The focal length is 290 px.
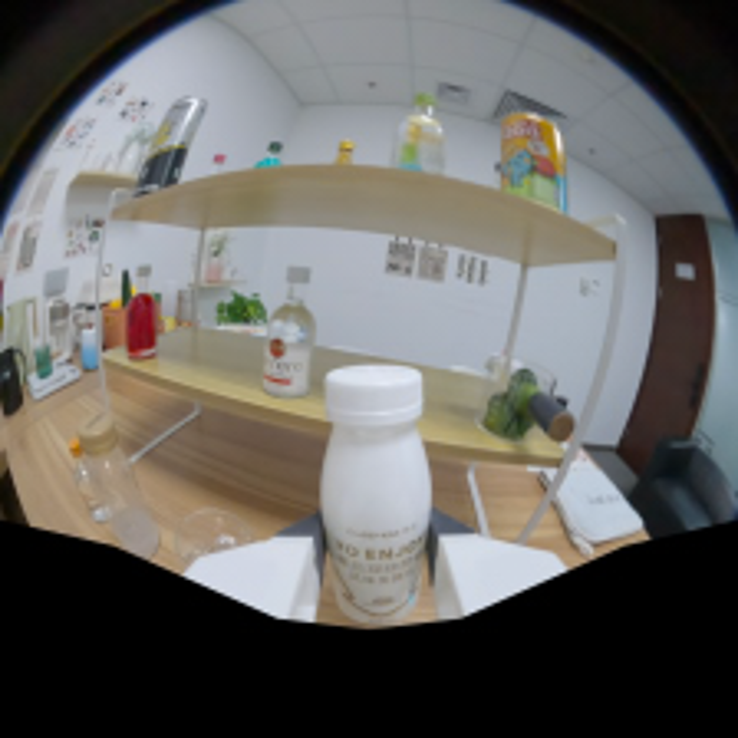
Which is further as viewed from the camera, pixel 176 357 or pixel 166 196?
pixel 176 357

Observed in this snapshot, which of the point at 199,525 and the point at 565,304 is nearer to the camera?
the point at 199,525

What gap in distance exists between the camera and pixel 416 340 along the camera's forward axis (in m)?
2.037

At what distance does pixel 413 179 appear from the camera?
0.142 metres

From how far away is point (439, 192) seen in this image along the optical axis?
14.8 centimetres

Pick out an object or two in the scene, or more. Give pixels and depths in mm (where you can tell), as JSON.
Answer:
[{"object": "clear glass jar", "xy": [103, 479]}, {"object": "white milk bottle", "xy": [373, 489], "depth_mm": 89}, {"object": "wooden shelf", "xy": [354, 202], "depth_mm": 204}]

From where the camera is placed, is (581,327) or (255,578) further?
(581,327)

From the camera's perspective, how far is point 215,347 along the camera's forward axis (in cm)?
31.3

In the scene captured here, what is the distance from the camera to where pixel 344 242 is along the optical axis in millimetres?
1899

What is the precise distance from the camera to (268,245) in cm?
196.4

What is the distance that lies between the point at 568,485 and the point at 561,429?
341 mm

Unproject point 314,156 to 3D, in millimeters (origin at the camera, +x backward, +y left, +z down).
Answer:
(-1727, 420, -1656)

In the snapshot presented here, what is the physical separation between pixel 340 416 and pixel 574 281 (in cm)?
241.7

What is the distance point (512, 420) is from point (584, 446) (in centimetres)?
283.0

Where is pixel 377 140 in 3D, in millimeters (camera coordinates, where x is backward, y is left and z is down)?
(-1642, -61, -1747)

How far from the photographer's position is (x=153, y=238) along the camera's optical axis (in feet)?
2.896

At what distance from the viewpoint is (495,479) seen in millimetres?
407

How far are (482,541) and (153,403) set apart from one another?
580mm
